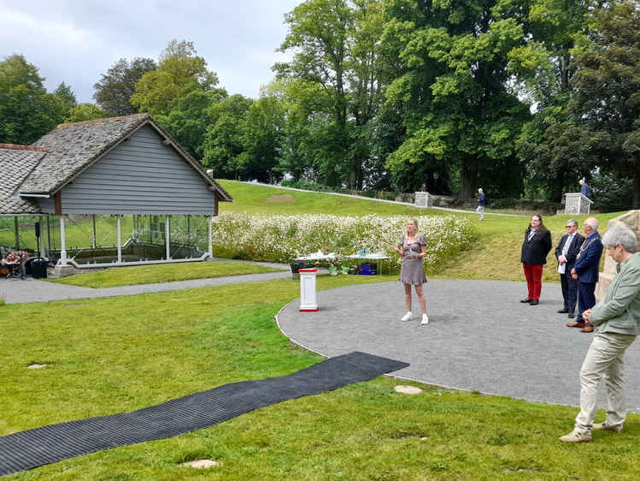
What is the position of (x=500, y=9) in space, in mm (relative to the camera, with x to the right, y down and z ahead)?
(14081, -17986, 38206)

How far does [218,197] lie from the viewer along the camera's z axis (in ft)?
90.1

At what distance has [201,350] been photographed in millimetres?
9002

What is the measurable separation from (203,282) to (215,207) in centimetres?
845

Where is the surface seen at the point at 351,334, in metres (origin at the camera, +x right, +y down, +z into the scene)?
(0.64, 1.89, 9.87)

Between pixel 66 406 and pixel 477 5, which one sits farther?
pixel 477 5

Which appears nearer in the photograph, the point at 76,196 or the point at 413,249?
the point at 413,249

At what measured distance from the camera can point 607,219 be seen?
22.4 m

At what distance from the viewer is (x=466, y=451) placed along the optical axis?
14.8 ft

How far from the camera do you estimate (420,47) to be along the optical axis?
3915 cm

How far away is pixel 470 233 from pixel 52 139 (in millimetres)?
22699

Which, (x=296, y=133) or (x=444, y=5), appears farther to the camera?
(x=296, y=133)

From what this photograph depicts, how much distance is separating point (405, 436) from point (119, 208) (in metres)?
21.3

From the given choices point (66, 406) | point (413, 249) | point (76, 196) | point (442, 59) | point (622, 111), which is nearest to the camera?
point (66, 406)

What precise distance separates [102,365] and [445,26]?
1636 inches

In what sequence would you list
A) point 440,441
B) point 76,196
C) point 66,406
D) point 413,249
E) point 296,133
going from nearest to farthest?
point 440,441 → point 66,406 → point 413,249 → point 76,196 → point 296,133

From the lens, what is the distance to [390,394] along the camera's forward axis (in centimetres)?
640

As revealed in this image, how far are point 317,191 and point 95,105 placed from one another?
4001 cm

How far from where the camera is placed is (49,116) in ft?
191

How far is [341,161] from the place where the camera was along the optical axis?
53873 mm

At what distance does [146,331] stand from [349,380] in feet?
18.0

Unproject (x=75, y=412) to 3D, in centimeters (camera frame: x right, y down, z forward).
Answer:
(-297, 208, 595)

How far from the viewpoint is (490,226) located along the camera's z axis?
1012 inches
